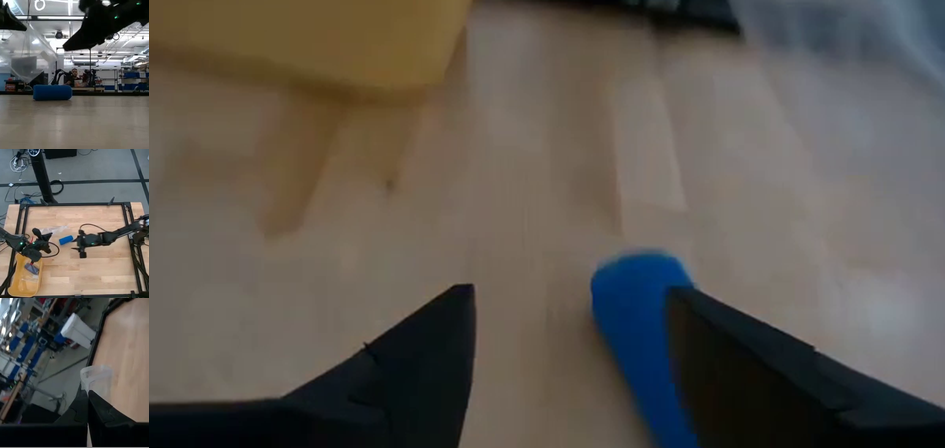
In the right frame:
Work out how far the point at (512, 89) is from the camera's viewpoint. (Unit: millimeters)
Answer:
368
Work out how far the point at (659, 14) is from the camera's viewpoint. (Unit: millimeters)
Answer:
461
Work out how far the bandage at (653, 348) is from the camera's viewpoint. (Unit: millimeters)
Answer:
232
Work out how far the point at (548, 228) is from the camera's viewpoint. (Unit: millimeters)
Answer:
293
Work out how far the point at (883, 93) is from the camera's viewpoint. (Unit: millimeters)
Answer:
461
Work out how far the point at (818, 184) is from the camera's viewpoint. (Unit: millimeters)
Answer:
363
